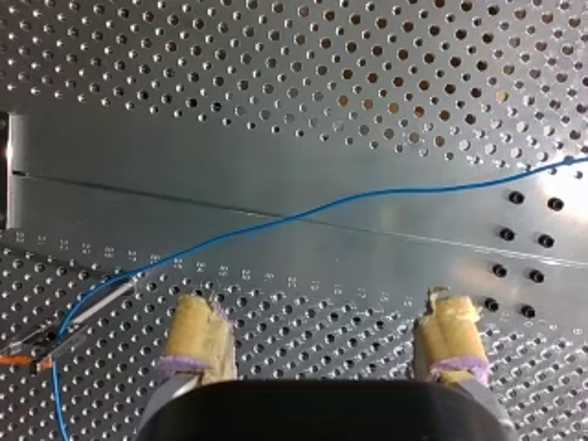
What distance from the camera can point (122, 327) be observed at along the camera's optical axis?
0.495 m

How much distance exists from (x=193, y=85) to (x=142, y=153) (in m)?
0.071

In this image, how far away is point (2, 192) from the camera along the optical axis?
0.481 metres

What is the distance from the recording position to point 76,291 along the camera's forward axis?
0.493 m

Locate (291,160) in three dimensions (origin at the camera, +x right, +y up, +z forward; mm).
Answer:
(-2, 48, 450)

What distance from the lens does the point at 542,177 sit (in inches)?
16.85

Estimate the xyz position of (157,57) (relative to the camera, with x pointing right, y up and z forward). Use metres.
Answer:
(-0.108, 0.129, 0.450)

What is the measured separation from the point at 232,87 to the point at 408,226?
7.11 inches

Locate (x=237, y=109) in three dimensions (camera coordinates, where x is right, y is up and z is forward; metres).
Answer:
(-0.045, 0.089, 0.451)

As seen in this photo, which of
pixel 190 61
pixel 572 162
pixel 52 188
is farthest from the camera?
pixel 52 188

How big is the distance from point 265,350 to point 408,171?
19.7cm

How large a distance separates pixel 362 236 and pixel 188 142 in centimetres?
16.2

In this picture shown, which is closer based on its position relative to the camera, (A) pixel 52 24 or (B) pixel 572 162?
(B) pixel 572 162

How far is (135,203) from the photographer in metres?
0.473

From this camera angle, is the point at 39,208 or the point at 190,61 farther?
the point at 39,208

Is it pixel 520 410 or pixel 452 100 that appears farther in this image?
pixel 520 410

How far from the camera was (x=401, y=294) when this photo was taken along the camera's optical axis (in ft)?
1.505

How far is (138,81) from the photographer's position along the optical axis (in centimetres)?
45.3

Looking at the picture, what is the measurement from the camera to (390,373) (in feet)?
1.549

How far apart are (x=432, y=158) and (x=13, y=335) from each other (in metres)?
0.398

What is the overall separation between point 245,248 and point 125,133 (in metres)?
0.136

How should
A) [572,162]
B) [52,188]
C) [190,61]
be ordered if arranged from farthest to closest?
[52,188] → [190,61] → [572,162]

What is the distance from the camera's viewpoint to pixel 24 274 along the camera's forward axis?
49.6 centimetres
